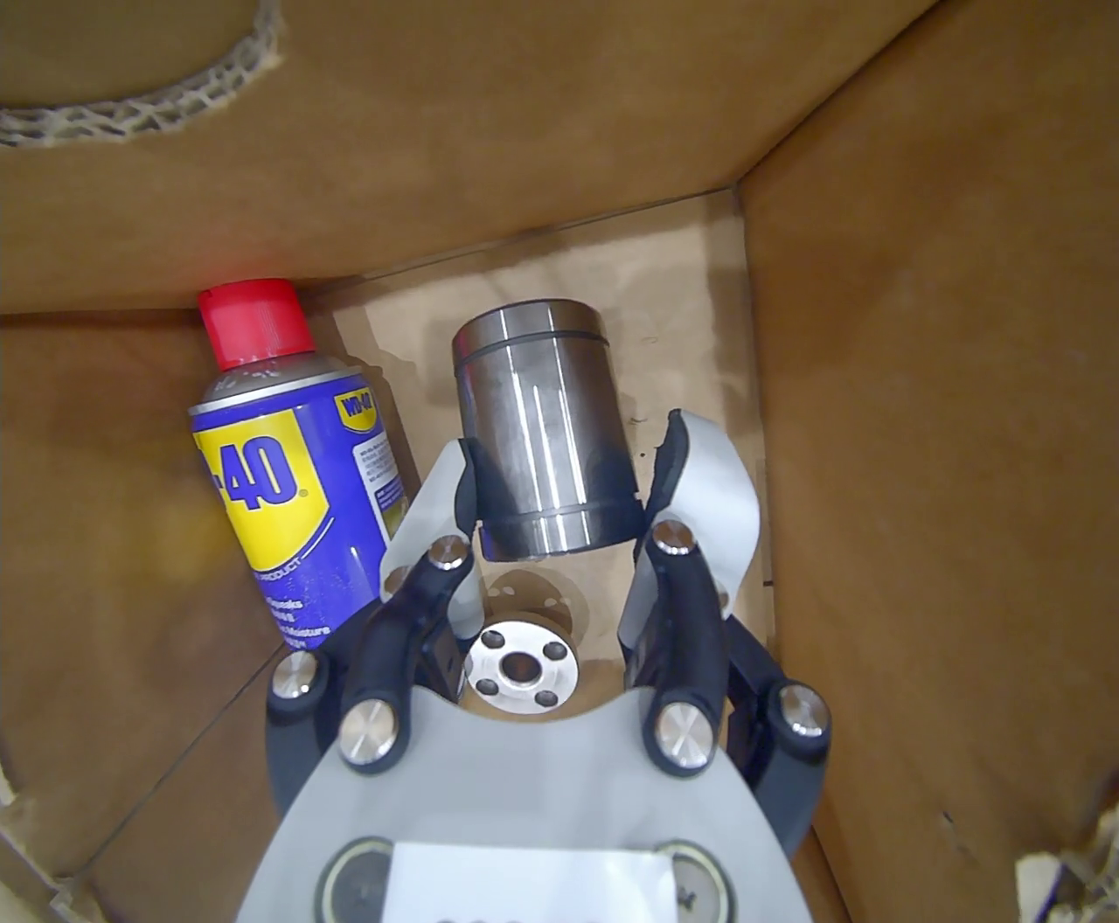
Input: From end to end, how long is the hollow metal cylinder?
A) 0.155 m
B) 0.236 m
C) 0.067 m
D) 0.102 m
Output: C)
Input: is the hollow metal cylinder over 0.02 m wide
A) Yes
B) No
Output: A)
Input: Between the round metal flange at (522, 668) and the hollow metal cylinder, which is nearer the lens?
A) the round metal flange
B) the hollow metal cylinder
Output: B)
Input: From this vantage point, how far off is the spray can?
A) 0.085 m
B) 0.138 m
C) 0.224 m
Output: B)
